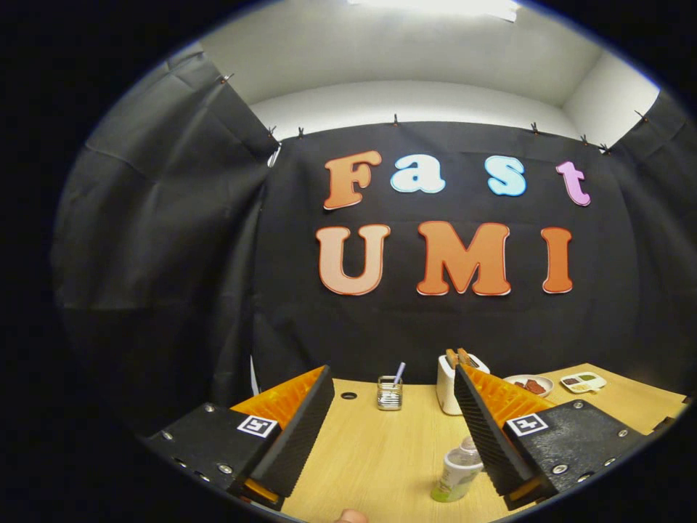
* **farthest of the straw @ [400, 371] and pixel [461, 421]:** the straw @ [400, 371]
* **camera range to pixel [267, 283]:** 38.1 in
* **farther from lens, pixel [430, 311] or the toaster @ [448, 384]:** pixel [430, 311]
